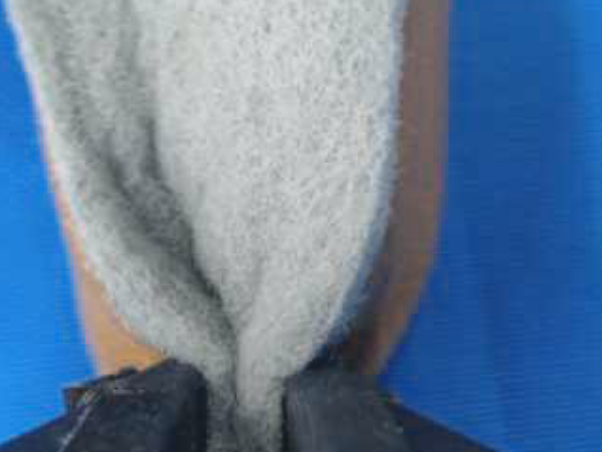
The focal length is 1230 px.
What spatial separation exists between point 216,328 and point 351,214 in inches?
0.86

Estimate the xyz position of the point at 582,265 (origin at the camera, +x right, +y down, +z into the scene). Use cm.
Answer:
(4.0, 0.6, 17.5)

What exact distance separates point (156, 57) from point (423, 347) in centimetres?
5.6

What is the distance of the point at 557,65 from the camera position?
179 millimetres

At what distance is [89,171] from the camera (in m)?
0.15

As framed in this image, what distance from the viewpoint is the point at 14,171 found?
184mm

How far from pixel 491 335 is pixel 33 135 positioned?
0.242 ft

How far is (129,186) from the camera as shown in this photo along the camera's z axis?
0.16 m

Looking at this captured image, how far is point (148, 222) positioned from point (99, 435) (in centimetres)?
5.1

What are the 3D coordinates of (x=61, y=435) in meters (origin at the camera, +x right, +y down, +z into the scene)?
(-0.022, 0.019, 0.111)

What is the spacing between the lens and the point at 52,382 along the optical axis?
0.18 m

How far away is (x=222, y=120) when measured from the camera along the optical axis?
156 millimetres

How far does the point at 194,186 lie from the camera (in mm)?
157

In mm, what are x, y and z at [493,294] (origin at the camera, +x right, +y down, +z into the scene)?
(27, 10, 176)

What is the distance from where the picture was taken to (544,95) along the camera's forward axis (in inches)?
7.05

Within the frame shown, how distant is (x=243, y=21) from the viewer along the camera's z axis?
0.509 feet

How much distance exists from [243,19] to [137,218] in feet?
0.09

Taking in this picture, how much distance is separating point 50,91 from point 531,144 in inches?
2.69
